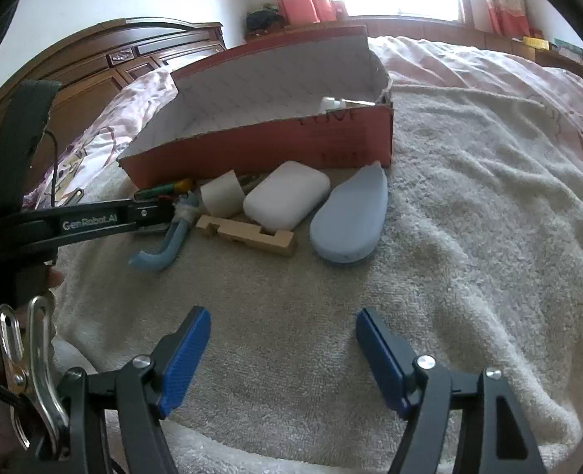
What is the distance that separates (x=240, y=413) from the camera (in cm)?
10.1

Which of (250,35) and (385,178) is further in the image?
(250,35)

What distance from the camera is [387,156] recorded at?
0.566 ft

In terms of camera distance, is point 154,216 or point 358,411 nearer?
point 358,411

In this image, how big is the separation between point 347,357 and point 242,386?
0.179ft

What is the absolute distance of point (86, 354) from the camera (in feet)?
0.44

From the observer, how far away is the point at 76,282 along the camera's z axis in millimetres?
188

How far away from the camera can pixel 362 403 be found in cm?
9.3

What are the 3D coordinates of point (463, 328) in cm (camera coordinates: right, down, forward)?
(8.6, 4.4, 9.8)

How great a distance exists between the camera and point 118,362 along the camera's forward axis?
0.419 ft

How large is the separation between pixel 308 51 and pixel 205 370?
1.072ft

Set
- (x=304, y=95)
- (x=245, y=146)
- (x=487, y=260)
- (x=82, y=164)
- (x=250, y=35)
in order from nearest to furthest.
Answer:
1. (x=487, y=260)
2. (x=245, y=146)
3. (x=304, y=95)
4. (x=82, y=164)
5. (x=250, y=35)

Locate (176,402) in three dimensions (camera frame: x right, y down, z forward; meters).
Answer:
(-0.038, 0.055, 0.064)

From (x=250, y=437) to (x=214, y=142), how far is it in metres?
0.20

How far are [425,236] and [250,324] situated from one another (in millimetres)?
113

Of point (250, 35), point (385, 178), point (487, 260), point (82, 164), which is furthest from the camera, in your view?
point (250, 35)

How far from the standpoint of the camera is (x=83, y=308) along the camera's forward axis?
0.17m

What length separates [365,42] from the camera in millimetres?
216

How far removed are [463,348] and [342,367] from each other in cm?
6.1

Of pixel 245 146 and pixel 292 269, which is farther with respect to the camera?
pixel 245 146

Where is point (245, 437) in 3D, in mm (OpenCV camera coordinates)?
(-21, 96, 92)

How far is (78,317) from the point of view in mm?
160

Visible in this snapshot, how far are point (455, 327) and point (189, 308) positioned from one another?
0.500 ft
